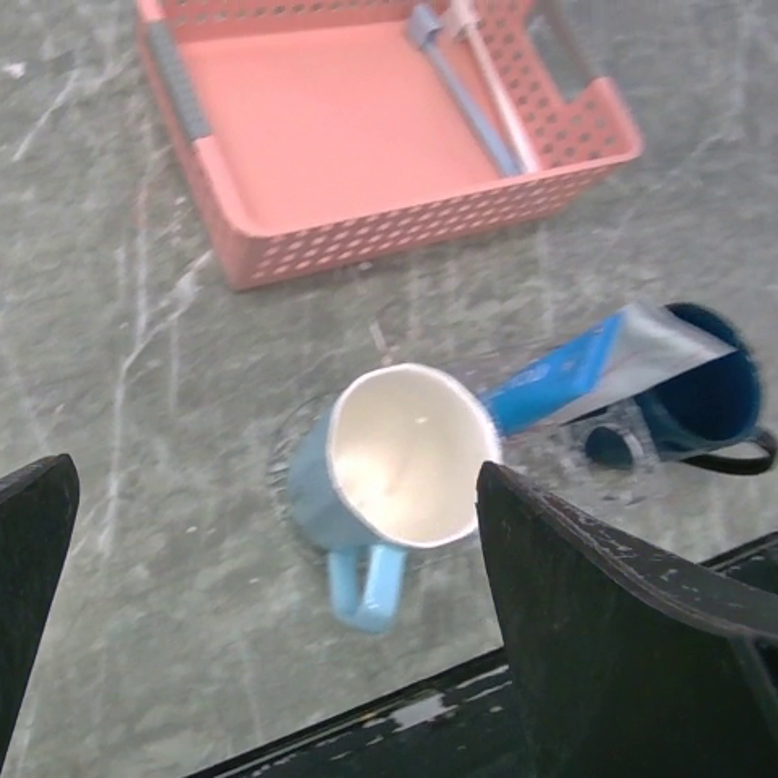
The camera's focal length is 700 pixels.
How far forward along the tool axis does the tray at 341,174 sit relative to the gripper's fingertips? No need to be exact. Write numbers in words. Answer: thirty-five centimetres
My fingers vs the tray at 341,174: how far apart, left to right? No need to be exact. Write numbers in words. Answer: right by three centimetres
